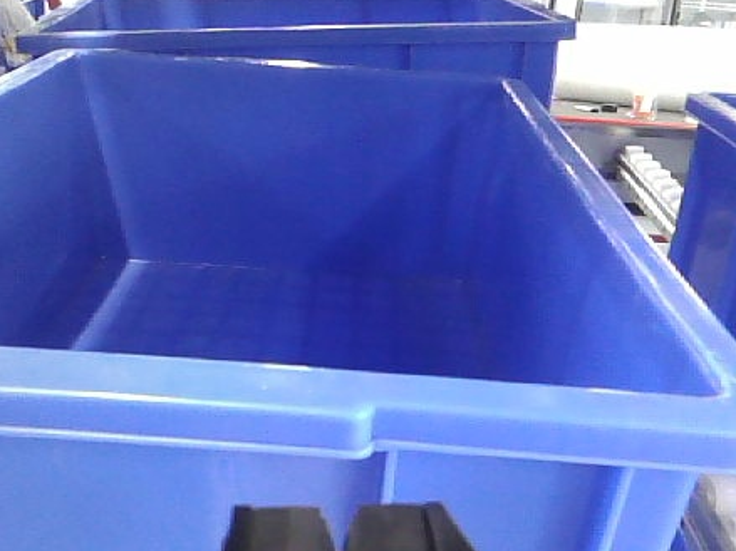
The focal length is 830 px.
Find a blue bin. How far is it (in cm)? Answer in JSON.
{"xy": [520, 32], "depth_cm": 72.0}
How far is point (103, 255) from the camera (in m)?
0.69
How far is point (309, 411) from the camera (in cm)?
22.9
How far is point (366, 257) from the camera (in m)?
0.70
